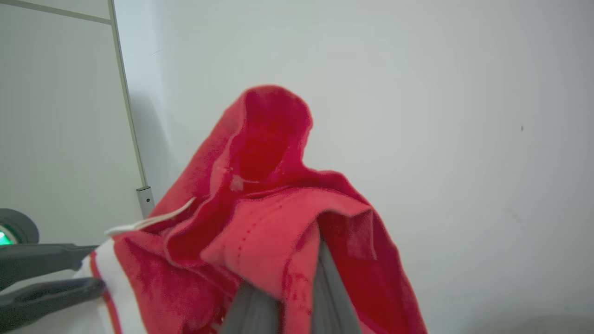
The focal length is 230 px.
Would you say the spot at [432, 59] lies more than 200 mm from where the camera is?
Yes.
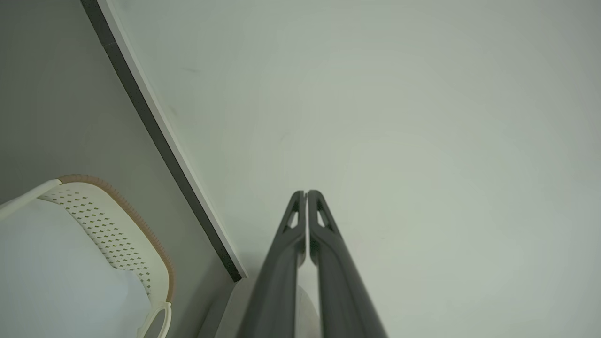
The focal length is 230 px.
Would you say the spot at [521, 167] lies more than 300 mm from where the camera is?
Yes.
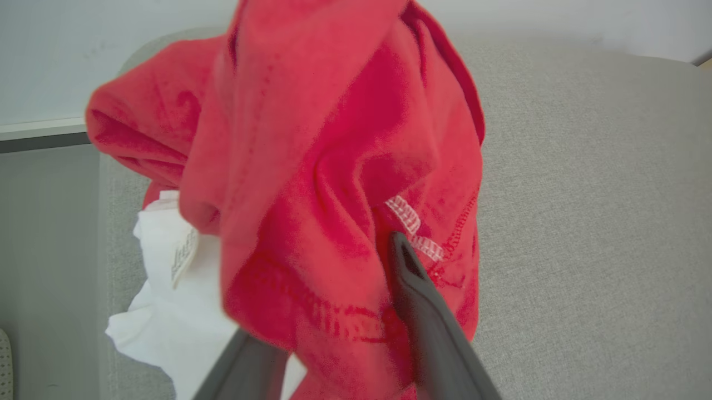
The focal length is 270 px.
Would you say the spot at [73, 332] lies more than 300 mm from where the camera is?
Yes.
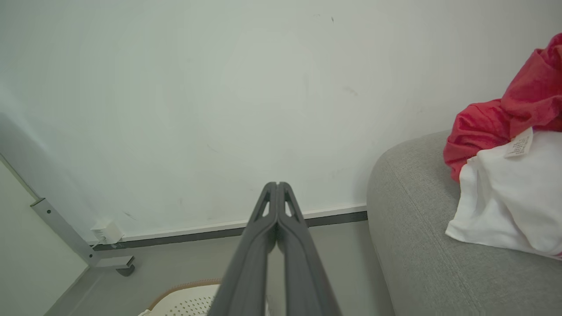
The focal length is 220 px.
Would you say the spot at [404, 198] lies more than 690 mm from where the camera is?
No.
